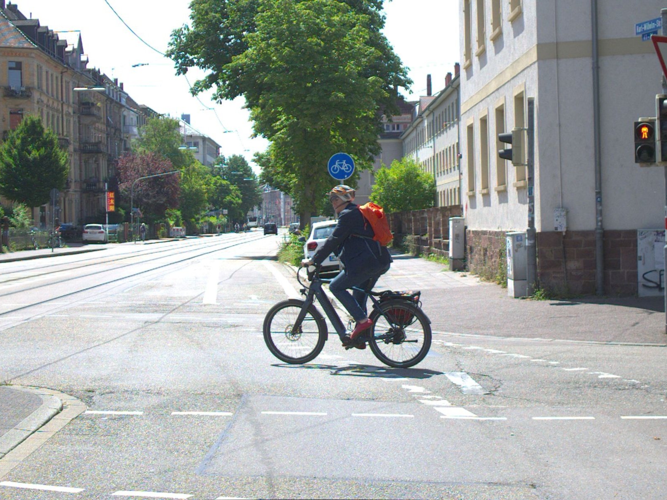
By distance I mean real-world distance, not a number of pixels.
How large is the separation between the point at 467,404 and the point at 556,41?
39.9 ft

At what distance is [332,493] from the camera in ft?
26.9

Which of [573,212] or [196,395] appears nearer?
[196,395]

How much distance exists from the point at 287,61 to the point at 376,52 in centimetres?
329

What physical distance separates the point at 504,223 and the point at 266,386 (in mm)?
17431

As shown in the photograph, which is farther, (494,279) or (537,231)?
(494,279)

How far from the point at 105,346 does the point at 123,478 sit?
8738 mm

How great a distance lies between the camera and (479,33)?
3394cm

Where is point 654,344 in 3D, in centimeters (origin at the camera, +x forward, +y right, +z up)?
(1791, 400, -117)

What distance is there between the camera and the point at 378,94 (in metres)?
58.5

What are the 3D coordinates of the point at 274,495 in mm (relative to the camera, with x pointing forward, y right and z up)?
(8127, -336, -1387)

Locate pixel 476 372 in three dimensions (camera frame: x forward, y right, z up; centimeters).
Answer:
(1432, 143, -122)

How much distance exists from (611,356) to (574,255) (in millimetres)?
7258

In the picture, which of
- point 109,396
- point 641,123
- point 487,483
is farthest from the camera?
point 641,123

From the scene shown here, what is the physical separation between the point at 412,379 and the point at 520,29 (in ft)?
46.8

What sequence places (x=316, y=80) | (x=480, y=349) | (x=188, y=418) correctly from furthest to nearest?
(x=316, y=80)
(x=480, y=349)
(x=188, y=418)

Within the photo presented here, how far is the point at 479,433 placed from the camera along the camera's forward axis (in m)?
10.5

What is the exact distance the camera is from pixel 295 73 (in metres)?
51.6

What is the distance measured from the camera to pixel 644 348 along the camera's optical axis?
17.6 meters

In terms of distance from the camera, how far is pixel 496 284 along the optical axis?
92.7 ft

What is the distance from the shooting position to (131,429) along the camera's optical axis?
34.6 feet

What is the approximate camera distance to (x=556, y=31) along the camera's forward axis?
913 inches
